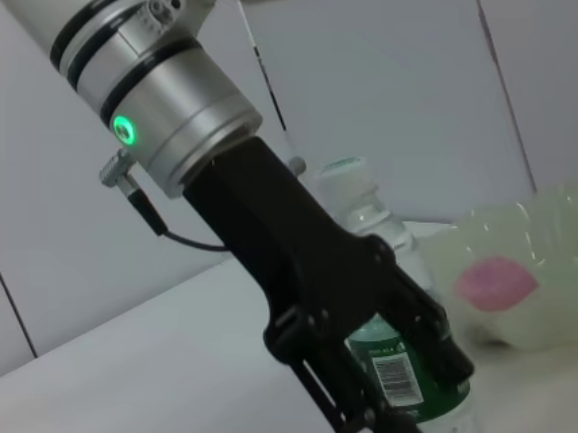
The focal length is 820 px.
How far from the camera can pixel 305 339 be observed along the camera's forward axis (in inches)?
13.78

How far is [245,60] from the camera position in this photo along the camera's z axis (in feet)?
3.489

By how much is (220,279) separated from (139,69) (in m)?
0.638

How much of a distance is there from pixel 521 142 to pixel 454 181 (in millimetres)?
113

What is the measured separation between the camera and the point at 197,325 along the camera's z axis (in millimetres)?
855

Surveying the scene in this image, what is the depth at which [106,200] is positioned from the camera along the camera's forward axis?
986 millimetres

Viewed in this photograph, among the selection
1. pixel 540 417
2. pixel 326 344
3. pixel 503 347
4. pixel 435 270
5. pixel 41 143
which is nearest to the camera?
pixel 326 344

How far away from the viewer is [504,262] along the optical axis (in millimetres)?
592

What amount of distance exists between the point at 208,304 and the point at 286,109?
11.71 inches

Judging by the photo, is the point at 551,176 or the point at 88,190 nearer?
the point at 551,176

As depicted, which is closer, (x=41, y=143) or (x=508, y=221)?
(x=508, y=221)

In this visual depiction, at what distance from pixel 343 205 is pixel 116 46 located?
15.7 cm

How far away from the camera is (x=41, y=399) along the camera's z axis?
804mm

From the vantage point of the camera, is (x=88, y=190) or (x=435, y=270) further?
(x=88, y=190)

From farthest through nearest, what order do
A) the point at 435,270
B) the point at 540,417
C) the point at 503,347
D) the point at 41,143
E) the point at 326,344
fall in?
the point at 41,143 → the point at 435,270 → the point at 503,347 → the point at 540,417 → the point at 326,344

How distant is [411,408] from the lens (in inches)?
18.34

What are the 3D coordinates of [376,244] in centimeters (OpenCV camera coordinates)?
(4.0, 1.3, 37.4)

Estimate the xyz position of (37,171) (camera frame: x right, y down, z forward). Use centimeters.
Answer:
(-29.2, -5.2, 94.3)

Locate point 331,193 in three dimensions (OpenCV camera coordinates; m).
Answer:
(0.024, -0.013, 0.451)

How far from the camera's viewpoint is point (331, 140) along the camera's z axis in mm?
1015

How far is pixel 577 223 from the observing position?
686 millimetres

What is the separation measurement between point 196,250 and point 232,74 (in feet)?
0.764

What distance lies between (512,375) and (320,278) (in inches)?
9.53
